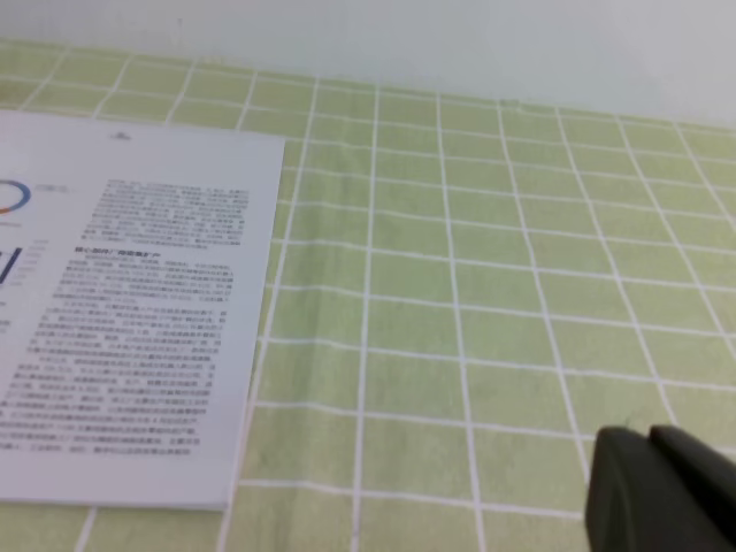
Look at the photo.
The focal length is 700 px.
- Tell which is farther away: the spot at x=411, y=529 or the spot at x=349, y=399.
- the spot at x=349, y=399
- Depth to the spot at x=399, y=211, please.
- about 440 millimetres
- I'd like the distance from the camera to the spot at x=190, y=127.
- about 477 millimetres
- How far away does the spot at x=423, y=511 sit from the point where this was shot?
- about 283 millimetres
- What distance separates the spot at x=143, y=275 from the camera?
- about 366 millimetres
